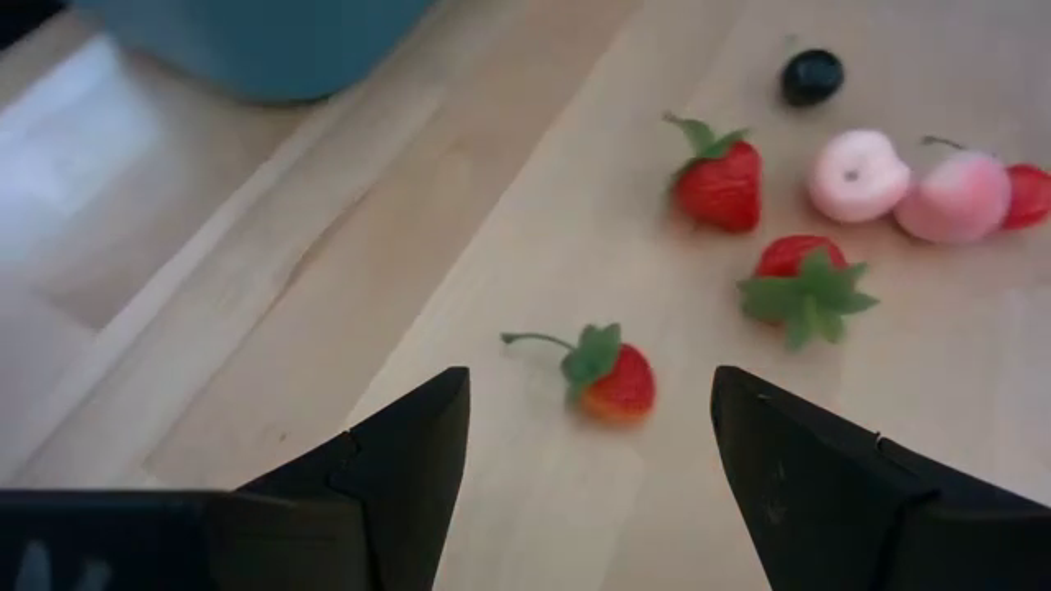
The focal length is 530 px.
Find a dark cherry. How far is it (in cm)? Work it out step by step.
Location: (812, 76)
Endpoints: (812, 50), (812, 105)
Apparent size = 105 − 50 = 55 px
Physical size ≈ 2.4 cm
Distance = focal length × physical size ÷ apparent size = 530 × 2.4 ÷ 55 = 23.1 cm
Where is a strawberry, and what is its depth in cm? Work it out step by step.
Location: (608, 371)
Endpoints: (568, 382), (617, 325)
Apparent size = √((617 − 568)² + (382 − 325)²) = 75 px
Physical size ≈ 2.5 cm
Distance = focal length × physical size ÷ apparent size = 530 × 2.5 ÷ 75 = 17.7 cm
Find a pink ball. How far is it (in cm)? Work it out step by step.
Location: (954, 210)
Endpoints: (929, 173), (989, 232)
Apparent size = √((989 − 929)² + (232 − 173)²) = 84 px
Physical size ≈ 3.1 cm
Distance = focal length × physical size ÷ apparent size = 530 × 3.1 ÷ 84 = 19.6 cm
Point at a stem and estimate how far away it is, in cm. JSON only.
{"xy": [509, 337], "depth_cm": 18.7}
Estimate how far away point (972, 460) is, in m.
0.17
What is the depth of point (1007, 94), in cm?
24.9
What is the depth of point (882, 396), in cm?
18.2
